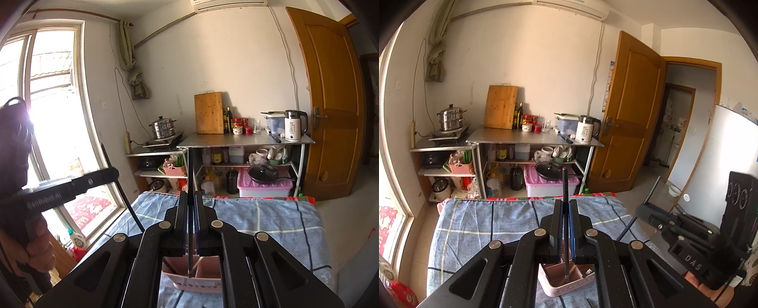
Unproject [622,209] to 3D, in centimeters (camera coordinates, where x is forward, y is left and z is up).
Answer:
(60.5, -25.3, -19.6)

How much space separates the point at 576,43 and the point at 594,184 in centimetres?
164.9

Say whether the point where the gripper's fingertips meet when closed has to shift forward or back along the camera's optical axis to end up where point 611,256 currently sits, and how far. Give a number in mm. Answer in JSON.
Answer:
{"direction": "back", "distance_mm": 71}

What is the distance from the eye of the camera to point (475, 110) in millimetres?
1209

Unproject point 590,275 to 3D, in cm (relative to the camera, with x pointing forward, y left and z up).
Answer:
(24.3, -4.9, -23.1)

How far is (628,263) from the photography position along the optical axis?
6.2cm

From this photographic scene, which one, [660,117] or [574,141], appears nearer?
[574,141]

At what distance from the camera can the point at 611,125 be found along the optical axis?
4.530 ft

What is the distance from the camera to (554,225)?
8.6 centimetres

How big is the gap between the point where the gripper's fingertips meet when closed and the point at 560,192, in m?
1.306

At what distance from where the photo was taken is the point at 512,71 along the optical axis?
115.9cm

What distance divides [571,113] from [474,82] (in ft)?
3.691

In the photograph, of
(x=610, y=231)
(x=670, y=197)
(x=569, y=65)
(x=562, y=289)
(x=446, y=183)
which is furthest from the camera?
(x=670, y=197)

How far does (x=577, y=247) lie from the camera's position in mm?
71

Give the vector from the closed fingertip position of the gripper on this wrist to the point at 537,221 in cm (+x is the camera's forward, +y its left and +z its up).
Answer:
(34.8, 10.4, -16.0)

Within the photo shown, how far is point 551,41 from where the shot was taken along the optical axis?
1.092 m

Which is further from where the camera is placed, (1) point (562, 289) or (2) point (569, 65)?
(2) point (569, 65)

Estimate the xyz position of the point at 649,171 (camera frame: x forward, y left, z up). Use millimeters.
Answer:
(2817, -1815, -129)

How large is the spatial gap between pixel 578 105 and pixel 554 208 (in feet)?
5.295

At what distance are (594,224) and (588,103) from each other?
4.678ft

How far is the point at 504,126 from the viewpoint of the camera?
132.6cm

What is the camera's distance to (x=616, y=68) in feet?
3.593

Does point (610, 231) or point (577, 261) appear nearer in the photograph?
point (577, 261)

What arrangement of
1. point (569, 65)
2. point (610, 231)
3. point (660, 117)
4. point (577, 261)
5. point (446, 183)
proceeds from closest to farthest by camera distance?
1. point (577, 261)
2. point (610, 231)
3. point (446, 183)
4. point (569, 65)
5. point (660, 117)

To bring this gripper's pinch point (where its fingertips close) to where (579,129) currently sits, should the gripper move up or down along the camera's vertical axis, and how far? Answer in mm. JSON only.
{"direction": "up", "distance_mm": 353}

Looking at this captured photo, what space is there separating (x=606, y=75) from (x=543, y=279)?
1862mm

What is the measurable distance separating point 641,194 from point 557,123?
159.8cm
